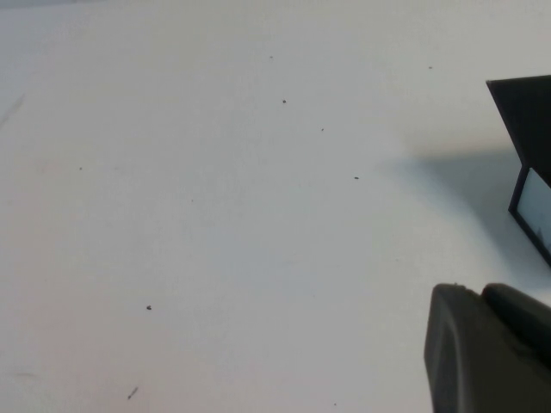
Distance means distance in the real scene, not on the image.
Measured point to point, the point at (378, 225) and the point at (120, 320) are 174 mm apart.
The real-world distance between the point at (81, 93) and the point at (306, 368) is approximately 383 mm.
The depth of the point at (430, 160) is 387 mm.
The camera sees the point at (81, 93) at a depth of 524 mm.
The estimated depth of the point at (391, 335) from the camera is 284 mm.
